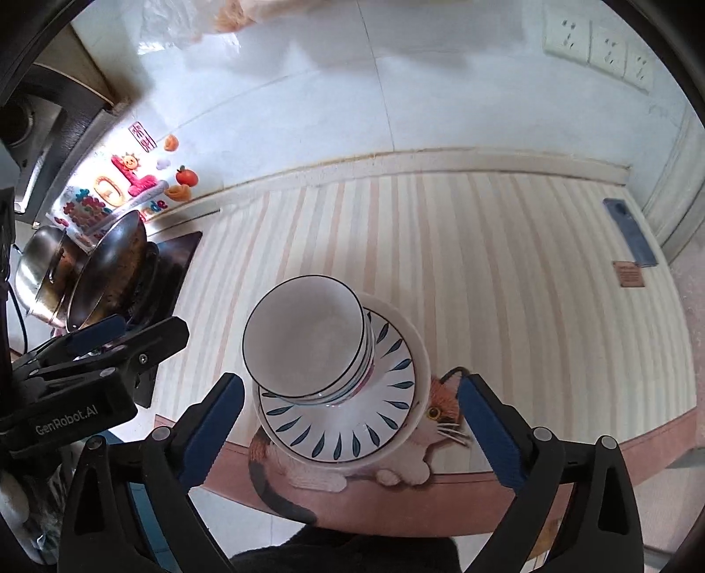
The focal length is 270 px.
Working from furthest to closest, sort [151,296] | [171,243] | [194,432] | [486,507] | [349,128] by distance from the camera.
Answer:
1. [171,243]
2. [151,296]
3. [349,128]
4. [486,507]
5. [194,432]

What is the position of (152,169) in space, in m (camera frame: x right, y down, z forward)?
(-0.445, -0.292, 0.437)

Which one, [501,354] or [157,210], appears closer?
[501,354]

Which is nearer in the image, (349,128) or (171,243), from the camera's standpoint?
(349,128)

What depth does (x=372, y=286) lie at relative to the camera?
0.362m

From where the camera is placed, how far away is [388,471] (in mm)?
253

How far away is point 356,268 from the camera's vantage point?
1.253 feet

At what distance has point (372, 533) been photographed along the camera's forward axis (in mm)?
220

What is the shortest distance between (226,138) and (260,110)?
9.4 centimetres

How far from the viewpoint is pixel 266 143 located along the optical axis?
16.31 inches

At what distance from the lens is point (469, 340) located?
297mm

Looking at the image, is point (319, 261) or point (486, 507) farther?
point (319, 261)

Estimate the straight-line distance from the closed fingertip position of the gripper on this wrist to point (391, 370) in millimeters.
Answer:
159

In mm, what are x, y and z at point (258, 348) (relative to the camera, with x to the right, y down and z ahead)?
(-81, 42, 226)

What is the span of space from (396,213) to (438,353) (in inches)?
8.93

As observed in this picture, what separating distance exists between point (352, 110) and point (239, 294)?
0.348 meters

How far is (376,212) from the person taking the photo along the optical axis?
421 mm

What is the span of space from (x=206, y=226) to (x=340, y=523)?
0.608 meters

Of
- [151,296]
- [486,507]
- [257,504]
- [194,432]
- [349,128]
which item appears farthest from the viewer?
[151,296]

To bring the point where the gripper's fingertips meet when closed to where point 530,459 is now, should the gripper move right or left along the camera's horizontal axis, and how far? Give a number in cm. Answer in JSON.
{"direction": "right", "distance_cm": 5.3}

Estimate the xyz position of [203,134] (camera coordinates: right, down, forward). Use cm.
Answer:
(-27.1, -30.6, 37.8)

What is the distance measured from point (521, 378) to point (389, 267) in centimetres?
22.6

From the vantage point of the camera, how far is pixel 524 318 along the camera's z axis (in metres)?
0.288

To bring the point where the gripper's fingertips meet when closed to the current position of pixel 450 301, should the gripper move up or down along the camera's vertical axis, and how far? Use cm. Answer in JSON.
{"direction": "up", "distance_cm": 3.5}

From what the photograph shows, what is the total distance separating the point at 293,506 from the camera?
0.253 m

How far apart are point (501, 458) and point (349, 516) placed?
25.9 cm

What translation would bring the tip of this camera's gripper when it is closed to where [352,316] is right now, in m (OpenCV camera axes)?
(0.000, -0.023, 0.087)
